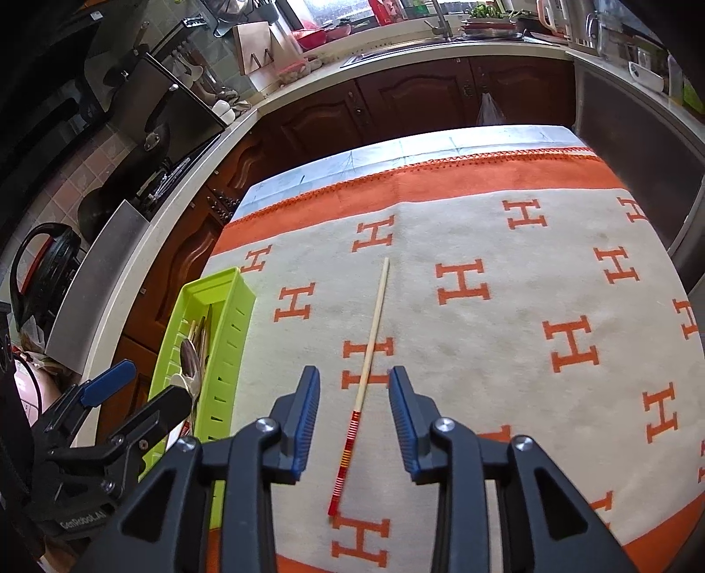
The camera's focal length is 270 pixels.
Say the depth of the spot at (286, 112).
0.722 meters from the camera.
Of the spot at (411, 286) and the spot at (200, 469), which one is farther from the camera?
The spot at (411, 286), it's more distant.
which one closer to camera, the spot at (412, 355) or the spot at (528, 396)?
The spot at (528, 396) sits closer.
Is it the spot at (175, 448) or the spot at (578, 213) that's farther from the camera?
The spot at (578, 213) is further away.
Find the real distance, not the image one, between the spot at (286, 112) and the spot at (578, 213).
Best guess: 0.887 meters.
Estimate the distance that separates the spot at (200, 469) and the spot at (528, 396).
0.200 meters or so.
